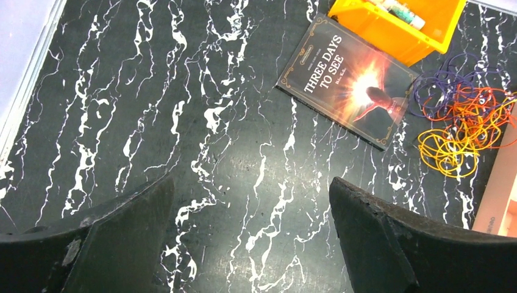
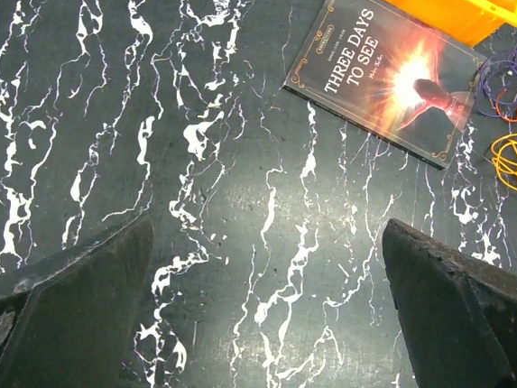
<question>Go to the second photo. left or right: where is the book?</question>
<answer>right</answer>
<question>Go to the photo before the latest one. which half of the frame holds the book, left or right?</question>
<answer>right</answer>
